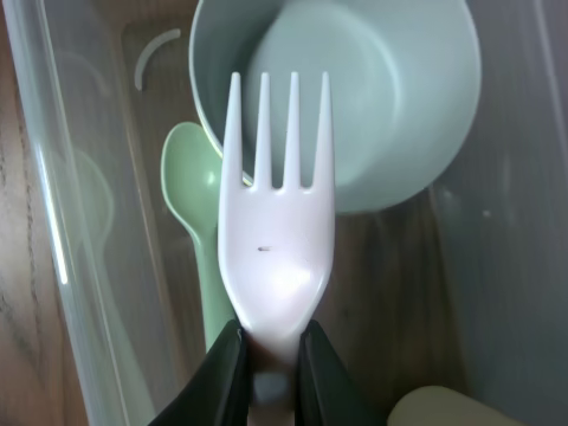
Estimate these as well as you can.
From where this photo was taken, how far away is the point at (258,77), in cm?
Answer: 18.8 cm, roughly.
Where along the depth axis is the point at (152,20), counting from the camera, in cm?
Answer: 20.2 cm from the camera.
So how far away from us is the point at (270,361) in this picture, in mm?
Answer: 90 mm, roughly.
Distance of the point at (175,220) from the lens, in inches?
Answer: I'd say 8.0 in.
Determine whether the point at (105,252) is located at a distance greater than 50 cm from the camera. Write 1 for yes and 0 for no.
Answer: 0
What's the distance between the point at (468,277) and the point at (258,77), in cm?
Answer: I get 17.1 cm.
